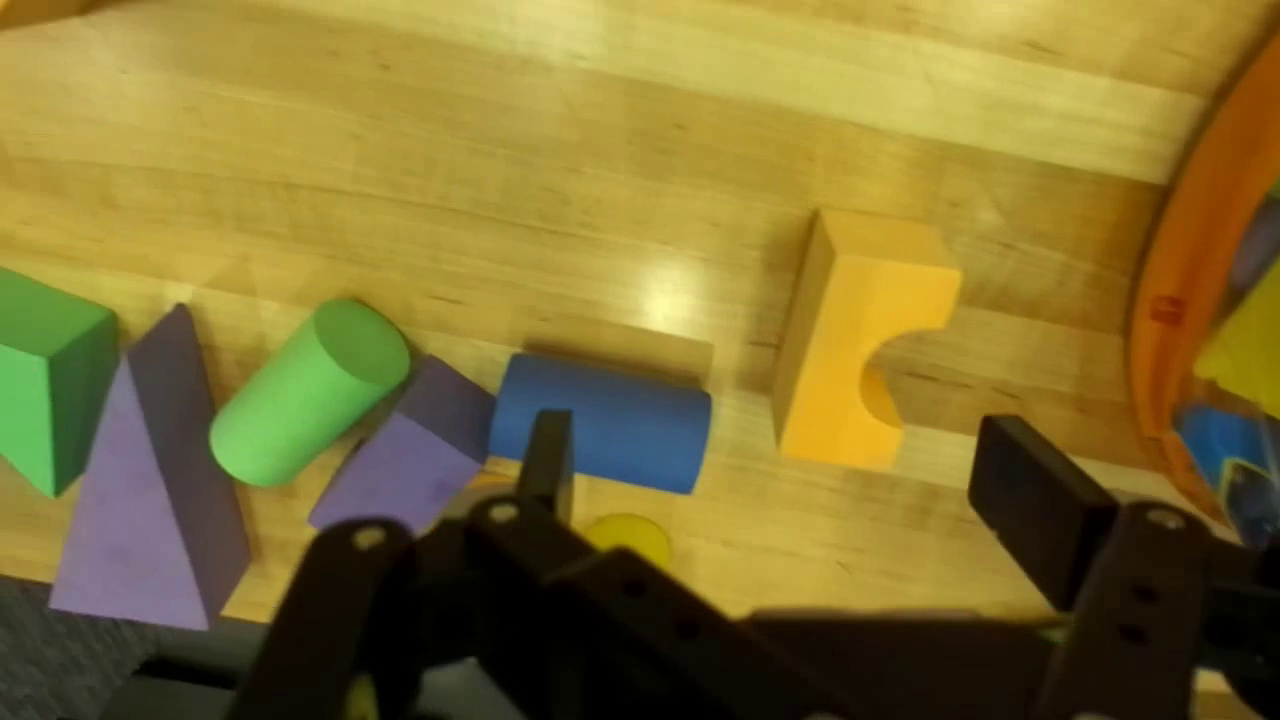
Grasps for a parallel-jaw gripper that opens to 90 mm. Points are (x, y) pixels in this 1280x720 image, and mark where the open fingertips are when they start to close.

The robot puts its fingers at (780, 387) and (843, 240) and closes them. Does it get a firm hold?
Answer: No

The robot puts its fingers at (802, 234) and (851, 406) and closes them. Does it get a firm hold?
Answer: No

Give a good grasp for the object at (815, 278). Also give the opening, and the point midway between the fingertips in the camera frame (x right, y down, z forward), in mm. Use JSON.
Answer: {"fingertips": [[750, 301], [910, 339]], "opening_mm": 57, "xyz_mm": [64, -14, 250]}

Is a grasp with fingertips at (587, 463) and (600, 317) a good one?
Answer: Yes

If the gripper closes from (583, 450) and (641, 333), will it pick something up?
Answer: Yes

